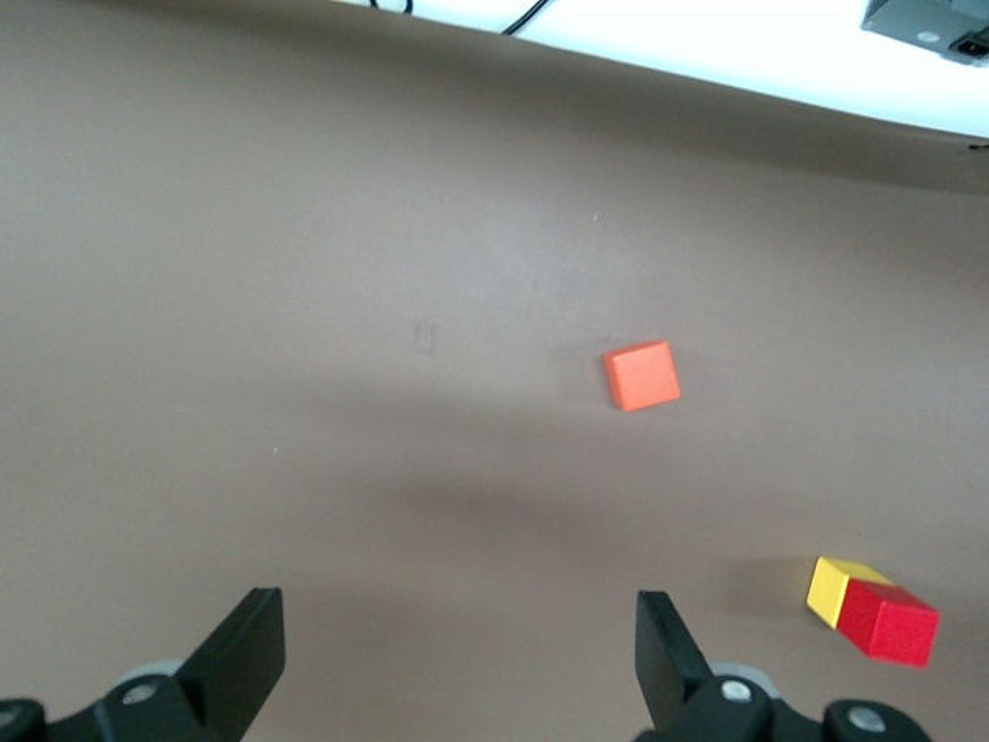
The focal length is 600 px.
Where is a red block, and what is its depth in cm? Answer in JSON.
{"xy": [887, 622], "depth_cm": 47.3}
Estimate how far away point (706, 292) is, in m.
0.547
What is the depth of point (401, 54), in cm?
52.8
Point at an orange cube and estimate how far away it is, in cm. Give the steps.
Pixel: (640, 370)
Endpoints: (611, 383), (674, 367)
Apparent size = √((674 - 611)² + (383 - 367)²) = 65 px
True size ≈ 5.5 cm
Distance from the camera = focal length × true size / apparent size = 600 × 5.5 / 65 = 50.8 cm
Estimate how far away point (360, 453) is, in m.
0.563
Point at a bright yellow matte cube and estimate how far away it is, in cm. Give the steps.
Pixel: (832, 572)
Endpoints: (809, 607), (864, 564)
Apparent size = √((864 - 809)² + (607 - 564)²) = 70 px
True size ≈ 6.4 cm
Distance from the camera = focal length × true size / apparent size = 600 × 6.4 / 70 = 54.9 cm
